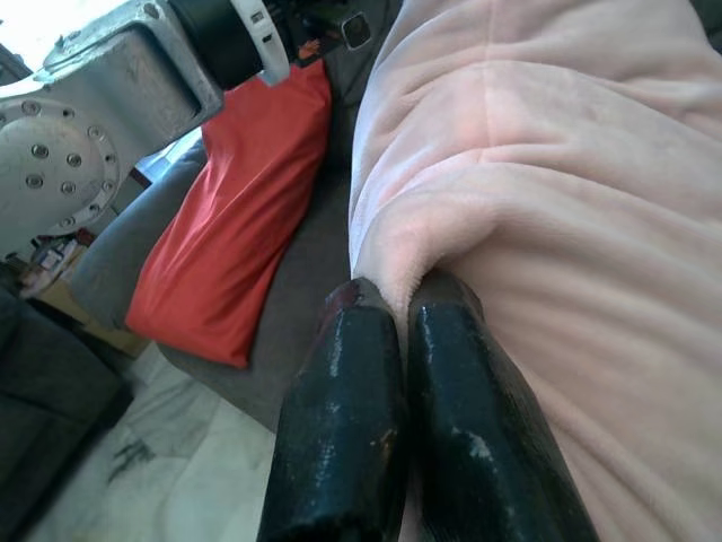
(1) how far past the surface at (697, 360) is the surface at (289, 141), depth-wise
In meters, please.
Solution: 0.693
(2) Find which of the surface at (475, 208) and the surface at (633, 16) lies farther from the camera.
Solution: surface at (633, 16)
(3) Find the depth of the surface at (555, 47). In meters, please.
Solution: 0.154
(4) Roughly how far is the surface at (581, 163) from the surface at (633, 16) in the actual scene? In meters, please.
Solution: 0.090
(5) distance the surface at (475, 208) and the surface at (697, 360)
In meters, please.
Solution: 0.053
